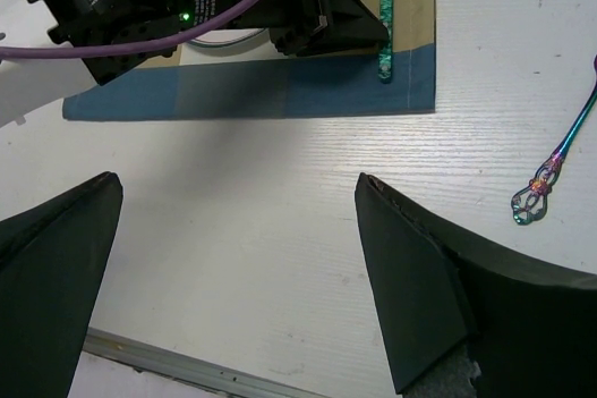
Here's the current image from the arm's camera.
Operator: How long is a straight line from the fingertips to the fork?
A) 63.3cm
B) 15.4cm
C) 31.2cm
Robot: C)
